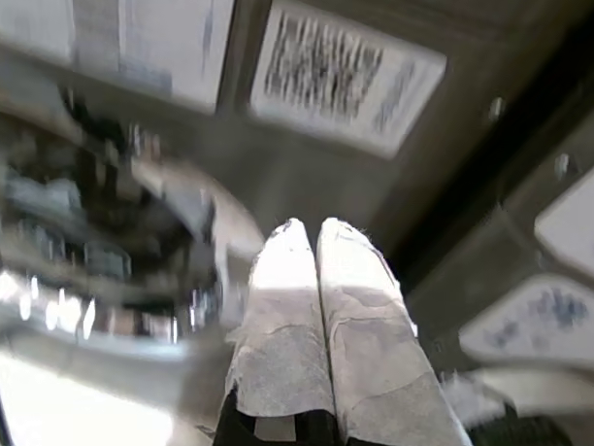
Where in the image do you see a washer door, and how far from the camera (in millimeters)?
[26, 209], 642 millimeters

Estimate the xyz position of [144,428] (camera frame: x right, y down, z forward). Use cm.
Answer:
(-28.3, 37.6, 112.6)

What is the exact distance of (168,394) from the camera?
105.5 cm

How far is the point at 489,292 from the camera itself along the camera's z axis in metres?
0.49

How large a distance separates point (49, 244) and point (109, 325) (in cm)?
16.9

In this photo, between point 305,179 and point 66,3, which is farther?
point 305,179

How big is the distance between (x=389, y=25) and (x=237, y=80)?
0.10 meters

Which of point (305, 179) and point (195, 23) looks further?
point (305, 179)

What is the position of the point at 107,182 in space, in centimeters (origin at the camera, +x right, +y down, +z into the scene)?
(-16.8, -3.6, 55.1)

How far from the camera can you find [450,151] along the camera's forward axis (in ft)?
1.40

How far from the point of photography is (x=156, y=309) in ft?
2.48

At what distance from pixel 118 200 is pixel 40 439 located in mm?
703

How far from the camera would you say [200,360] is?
0.85 metres

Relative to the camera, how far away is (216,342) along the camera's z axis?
0.79 meters

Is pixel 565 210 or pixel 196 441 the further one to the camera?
pixel 196 441

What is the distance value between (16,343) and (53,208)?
551mm

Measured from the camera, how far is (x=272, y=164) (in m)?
0.46

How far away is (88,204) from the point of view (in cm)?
59.5
